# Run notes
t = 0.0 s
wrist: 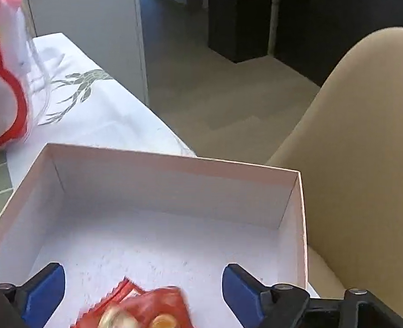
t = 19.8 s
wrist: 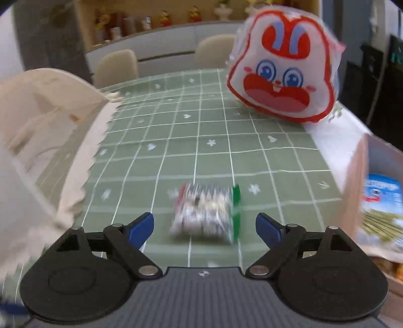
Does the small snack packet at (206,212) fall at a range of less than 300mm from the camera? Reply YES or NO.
YES.

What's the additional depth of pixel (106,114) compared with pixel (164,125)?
66mm.

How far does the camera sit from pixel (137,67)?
834mm.

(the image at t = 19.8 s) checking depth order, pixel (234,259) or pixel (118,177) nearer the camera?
Pixel (234,259).

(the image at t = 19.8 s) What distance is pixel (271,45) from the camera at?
247mm.

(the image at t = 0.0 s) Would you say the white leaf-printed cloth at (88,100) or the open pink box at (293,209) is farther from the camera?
The white leaf-printed cloth.

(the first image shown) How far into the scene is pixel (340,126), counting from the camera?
513mm.

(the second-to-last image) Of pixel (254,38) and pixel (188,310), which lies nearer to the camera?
Pixel (188,310).

